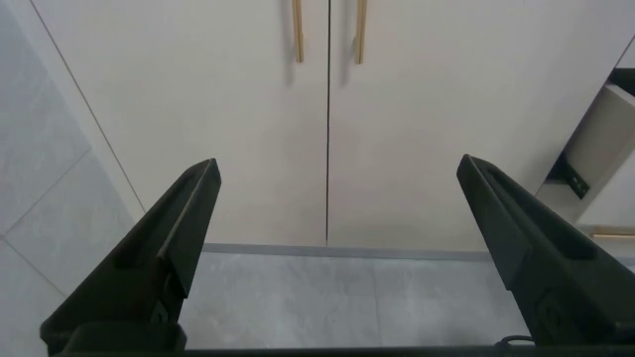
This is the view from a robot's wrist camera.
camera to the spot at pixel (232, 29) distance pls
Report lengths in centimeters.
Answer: Maybe 41.8 cm.
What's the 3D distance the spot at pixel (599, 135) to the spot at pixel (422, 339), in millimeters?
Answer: Around 507 mm, point to point.
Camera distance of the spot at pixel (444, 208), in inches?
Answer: Looks like 24.4 in.
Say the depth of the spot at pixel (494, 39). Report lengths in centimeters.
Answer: Roughly 40.5 cm.
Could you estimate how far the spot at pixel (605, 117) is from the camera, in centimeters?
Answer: Close to 44.7 cm.
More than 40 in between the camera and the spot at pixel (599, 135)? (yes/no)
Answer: no
